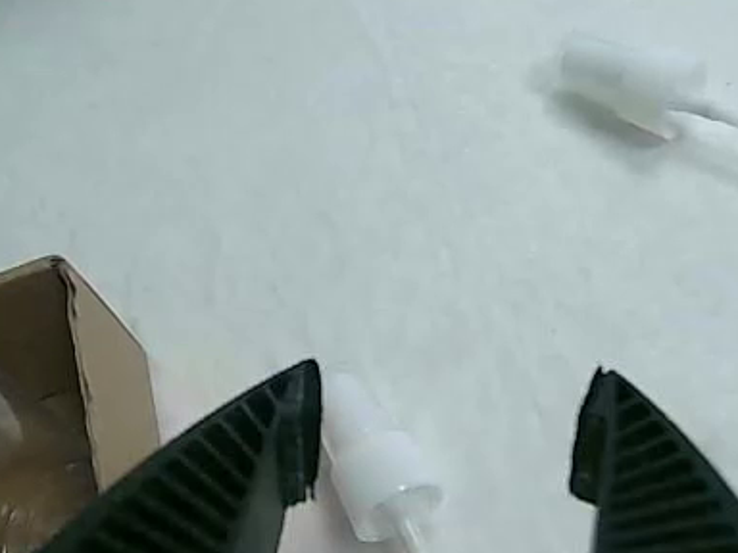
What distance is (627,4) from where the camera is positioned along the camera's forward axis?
0.32 m

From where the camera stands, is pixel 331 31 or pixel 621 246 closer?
pixel 621 246

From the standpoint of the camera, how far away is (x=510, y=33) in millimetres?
328

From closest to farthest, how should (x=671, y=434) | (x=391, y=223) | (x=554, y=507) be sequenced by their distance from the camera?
1. (x=671, y=434)
2. (x=554, y=507)
3. (x=391, y=223)

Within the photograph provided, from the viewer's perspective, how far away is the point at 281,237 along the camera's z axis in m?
0.29

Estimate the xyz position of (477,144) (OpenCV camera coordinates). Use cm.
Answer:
(3.7, -4.5, 29.7)

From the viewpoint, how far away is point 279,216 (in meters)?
0.30

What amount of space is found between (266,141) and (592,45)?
0.393 feet

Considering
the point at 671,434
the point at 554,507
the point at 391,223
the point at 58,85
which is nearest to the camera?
the point at 671,434

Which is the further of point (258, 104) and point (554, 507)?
point (258, 104)

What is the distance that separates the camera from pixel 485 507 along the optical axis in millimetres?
221

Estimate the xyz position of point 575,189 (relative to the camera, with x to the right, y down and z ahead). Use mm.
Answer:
(66, -28, 278)

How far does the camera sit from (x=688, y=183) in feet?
0.89

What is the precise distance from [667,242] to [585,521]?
0.09 meters

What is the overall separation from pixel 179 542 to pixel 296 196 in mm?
210

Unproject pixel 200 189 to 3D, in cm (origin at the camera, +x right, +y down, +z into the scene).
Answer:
(-6.0, -3.1, 31.2)

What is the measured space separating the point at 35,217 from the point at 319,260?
11.5cm

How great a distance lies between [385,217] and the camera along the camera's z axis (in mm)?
286

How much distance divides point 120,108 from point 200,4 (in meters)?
0.07

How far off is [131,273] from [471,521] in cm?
14.4

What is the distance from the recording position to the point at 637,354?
0.783ft

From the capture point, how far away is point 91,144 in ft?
1.11
